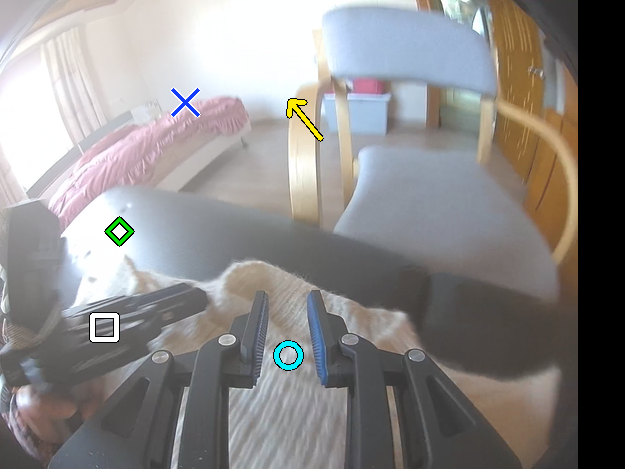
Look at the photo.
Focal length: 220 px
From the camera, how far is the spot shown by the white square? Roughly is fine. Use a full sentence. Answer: From the viewpoint of this photo, the spot shown by the white square is 7 cm away.
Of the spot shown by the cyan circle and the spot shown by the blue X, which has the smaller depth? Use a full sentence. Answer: Between the spot shown by the cyan circle and the spot shown by the blue X, the one that comes first in depth is the spot shown by the cyan circle.
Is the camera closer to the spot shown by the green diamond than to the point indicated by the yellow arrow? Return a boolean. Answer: True
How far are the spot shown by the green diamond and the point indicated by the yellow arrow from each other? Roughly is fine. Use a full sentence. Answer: Taking depth into account, the spot shown by the green diamond and the point indicated by the yellow arrow are 232 cm apart.
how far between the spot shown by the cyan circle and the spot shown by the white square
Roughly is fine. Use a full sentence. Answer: A string stretched from the spot shown by the cyan circle to the spot shown by the white square would measure 10 cm.
